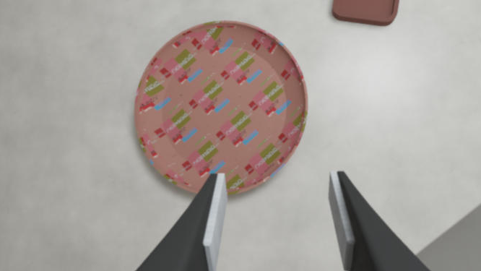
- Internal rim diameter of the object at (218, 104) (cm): 20
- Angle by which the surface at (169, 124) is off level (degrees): 0
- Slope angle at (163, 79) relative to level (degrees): 35
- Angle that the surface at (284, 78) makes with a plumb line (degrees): 56
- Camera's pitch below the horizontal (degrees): 77
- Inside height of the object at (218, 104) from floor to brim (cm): 2
